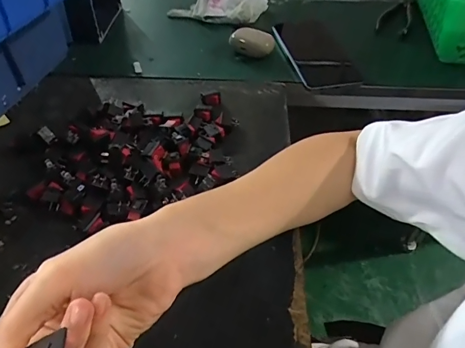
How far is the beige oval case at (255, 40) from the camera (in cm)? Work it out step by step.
Edges: (230, 36), (272, 50)
Real size ≈ 6.2 cm
Size in pixels = sqrt((272 - 230)^2 + (50 - 36)^2) = 44 px
Focal length ≈ 390 px
Depth = focal length * real size / size in pixels = 390 * 6.2 / 44 = 55.0 cm
